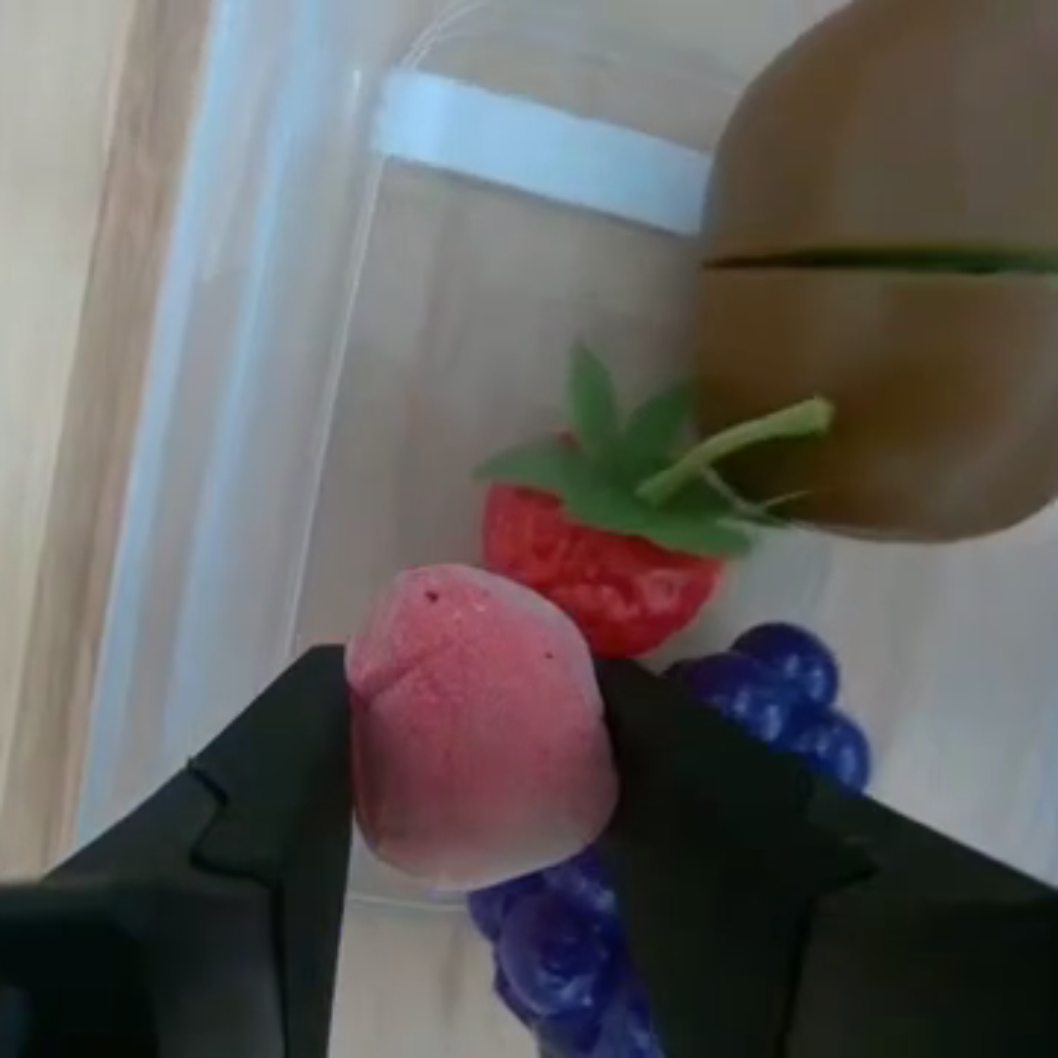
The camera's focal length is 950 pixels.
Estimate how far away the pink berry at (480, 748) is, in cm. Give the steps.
Real size ≈ 3.1 cm
Opposite edges: (457, 564), (497, 882)
Size in pixels = sqrt((497 - 457)^2 + (882 - 564)^2) = 321 px
Distance = focal length * real size / size in pixels = 950 * 3.1 / 321 = 9.2 cm
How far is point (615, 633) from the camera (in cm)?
11.5
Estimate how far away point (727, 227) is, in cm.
11.8
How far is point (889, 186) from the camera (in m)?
0.10
